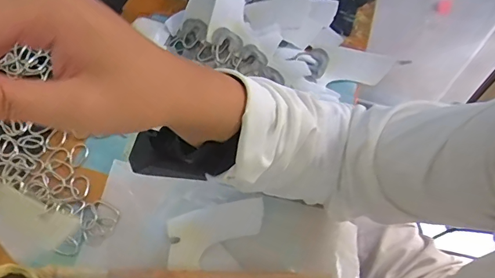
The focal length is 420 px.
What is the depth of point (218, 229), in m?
0.416
